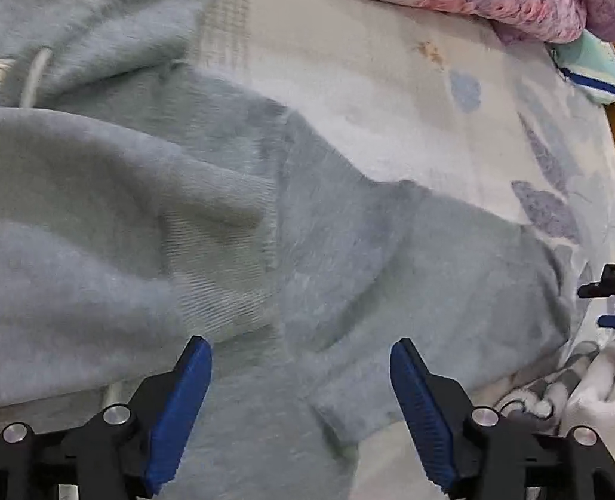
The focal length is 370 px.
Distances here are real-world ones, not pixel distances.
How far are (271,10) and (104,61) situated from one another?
0.13 metres

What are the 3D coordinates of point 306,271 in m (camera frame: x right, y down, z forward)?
(-0.001, 0.013, 0.215)

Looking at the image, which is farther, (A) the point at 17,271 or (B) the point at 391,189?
(B) the point at 391,189

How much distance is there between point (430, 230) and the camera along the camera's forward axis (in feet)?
0.91

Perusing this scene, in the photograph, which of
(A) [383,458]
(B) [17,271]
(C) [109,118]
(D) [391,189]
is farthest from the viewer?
(D) [391,189]

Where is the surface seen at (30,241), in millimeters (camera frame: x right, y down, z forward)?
(-131, -4, 138)

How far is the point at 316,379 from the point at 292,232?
8.7 centimetres

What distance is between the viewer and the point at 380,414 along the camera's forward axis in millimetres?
226

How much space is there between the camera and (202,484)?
16.3 cm

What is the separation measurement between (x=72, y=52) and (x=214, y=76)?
0.09 m

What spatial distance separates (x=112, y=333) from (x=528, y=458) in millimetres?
171

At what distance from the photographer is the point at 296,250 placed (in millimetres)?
214

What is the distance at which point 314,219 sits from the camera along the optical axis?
22.3cm

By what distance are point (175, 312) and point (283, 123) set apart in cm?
13.2

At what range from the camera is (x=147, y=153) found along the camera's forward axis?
0.17 m

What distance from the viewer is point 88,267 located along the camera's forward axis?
0.15m

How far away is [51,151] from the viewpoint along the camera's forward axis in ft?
0.47

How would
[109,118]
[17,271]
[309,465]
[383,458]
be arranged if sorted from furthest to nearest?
[383,458] → [309,465] → [109,118] → [17,271]

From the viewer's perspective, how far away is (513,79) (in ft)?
1.39

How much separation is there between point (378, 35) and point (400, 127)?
95 mm

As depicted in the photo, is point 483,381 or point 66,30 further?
point 483,381

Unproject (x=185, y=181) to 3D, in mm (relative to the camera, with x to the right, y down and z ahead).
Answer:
(-63, -35, 181)

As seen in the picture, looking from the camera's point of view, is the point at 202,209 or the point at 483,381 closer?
the point at 202,209
